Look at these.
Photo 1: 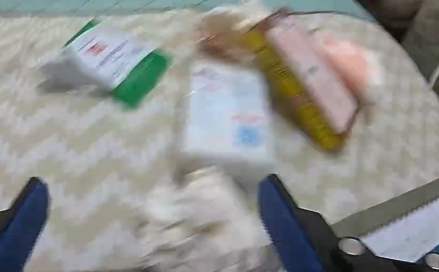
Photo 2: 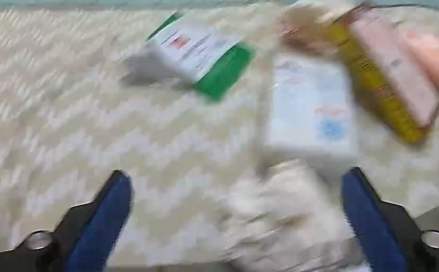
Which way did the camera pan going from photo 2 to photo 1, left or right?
Right
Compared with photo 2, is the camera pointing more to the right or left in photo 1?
Right
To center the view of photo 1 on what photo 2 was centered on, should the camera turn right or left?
Left
